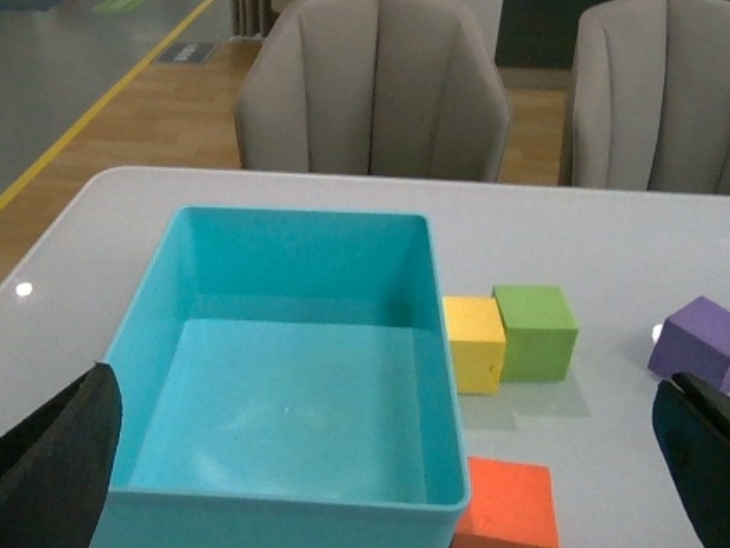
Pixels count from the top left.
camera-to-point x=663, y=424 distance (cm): 10.3
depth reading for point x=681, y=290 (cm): 74.1
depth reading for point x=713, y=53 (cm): 99.6
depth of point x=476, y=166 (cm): 99.5
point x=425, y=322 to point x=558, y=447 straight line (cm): 14.2
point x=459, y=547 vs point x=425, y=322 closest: point x=459, y=547
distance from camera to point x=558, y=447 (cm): 54.0
